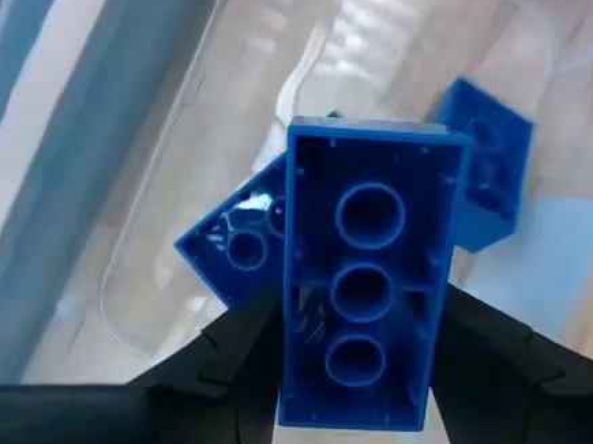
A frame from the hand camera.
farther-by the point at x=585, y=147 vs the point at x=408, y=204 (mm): 76
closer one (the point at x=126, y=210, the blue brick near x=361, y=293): blue brick near x=361, y=293
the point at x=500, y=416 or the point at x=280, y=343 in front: point at x=500, y=416
